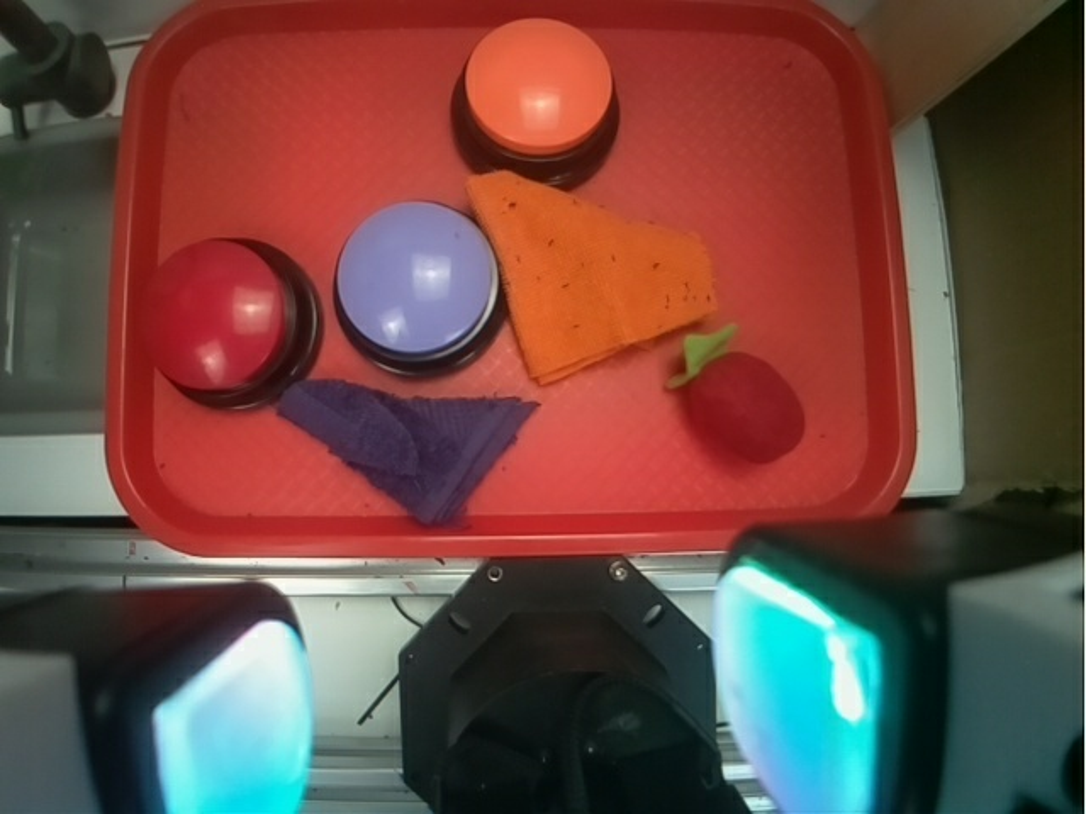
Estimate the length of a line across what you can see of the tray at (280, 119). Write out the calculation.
Physical size ≈ 42.4 cm
Edges: (112, 278), (903, 278)
Size in pixels = 903 - 112 = 791 px
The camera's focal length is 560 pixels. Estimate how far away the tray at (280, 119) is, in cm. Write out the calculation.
Depth = focal length * physical size / size in pixels = 560 * 42.4 / 791 = 30.0 cm
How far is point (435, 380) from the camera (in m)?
0.292
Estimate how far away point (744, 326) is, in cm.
30.0
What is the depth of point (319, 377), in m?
0.292
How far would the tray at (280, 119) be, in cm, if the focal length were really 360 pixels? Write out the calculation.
Depth = focal length * physical size / size in pixels = 360 * 42.4 / 791 = 19.3 cm
